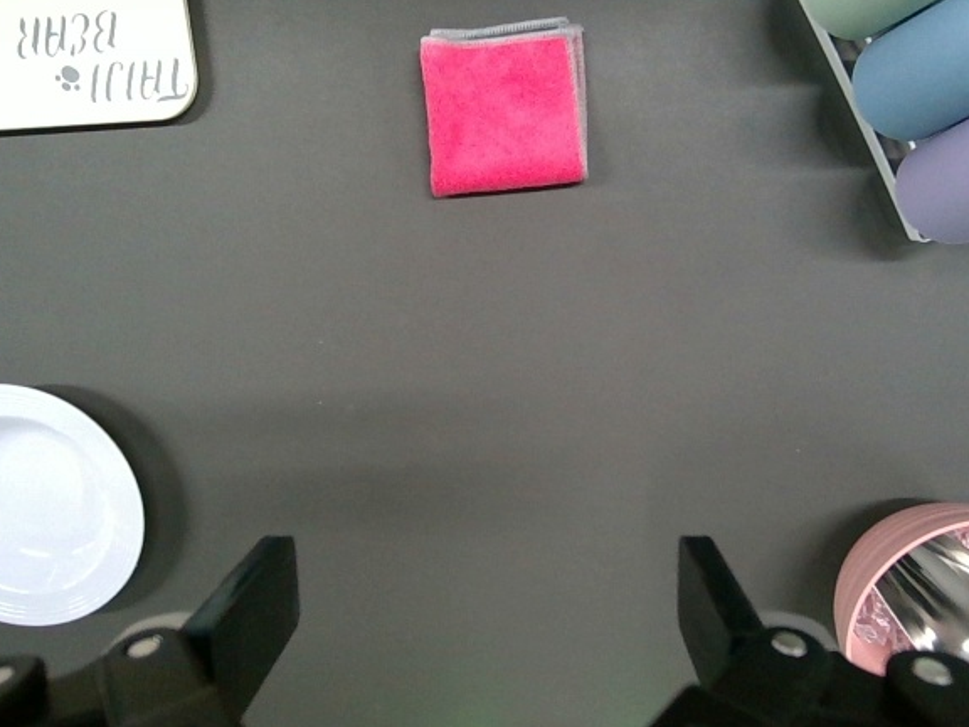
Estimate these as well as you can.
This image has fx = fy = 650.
**Is the pink cloth more than 20 centimetres wide, edge to edge? Yes or no?**
no

**What's nearer the camera in this picture, the white plate at (59, 504) or the pink cloth?**
The pink cloth is the nearer one.

